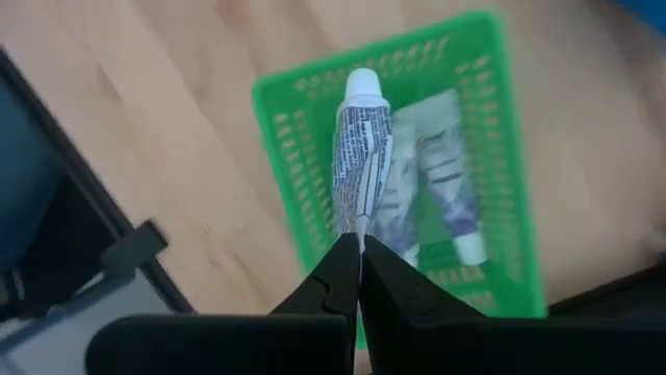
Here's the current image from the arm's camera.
Checking: how far is the point at (574, 58) from my camera right now?
Answer:
7.1 inches.
Checking: how far is the point at (651, 350) from my camera right now?
Answer:
1.4 inches.
Checking: how far is the point at (303, 141) from my camera right now?
Answer:
7.7 inches.
Checking: how far is the point at (132, 216) from my camera right now?
Answer:
10.2 inches.
Checking: how far is the point at (464, 52) from my camera right now?
Answer:
6.3 inches.
Checking: how far is the point at (257, 166) from my camera right now?
Answer:
9.1 inches.
